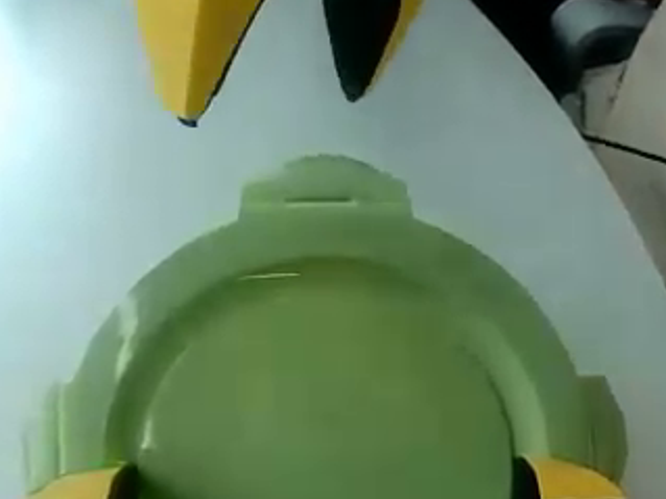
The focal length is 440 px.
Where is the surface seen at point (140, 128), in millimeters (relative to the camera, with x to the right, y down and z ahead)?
(-111, -72, 234)

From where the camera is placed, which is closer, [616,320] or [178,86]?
[178,86]

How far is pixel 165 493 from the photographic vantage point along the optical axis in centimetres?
10.8

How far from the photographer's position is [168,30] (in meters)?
0.069

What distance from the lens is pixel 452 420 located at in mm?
119

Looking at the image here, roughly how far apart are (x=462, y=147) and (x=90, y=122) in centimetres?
22.1

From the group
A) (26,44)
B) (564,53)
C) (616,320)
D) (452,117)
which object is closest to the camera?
(616,320)

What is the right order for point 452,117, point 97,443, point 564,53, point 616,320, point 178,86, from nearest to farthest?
point 178,86, point 97,443, point 616,320, point 452,117, point 564,53

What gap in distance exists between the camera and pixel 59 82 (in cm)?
24.9

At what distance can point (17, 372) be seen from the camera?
0.184 metres

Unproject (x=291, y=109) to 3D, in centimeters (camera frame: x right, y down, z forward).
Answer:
(-2.3, -7.9, 23.9)

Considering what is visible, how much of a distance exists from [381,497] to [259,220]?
90 millimetres

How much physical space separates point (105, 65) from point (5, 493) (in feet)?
0.892

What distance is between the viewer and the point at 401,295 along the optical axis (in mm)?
130

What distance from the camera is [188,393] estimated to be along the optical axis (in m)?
0.119

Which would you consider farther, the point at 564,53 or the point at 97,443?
the point at 564,53

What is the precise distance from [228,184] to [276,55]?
9.4 cm

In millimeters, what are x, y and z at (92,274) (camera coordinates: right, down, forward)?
(-123, 11, 204)

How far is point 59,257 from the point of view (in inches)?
8.12

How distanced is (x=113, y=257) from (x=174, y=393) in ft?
0.381

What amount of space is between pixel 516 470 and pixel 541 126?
8.24 inches

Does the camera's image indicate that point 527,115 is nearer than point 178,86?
No

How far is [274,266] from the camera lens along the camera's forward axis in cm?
13.0
